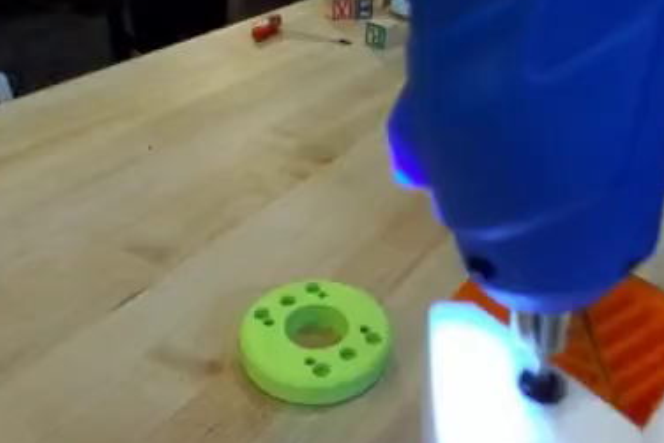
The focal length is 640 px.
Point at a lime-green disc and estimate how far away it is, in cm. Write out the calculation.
Pixel: (315, 325)
Edges: (241, 342), (389, 342)
Apparent span = 389 - 241 = 148 px
Real span ≈ 8.5 cm
Depth = focal length * real span / apparent span = 640 * 8.5 / 148 = 36.8 cm
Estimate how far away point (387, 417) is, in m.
0.358
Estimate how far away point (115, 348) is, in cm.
38.3
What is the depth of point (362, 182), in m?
0.562
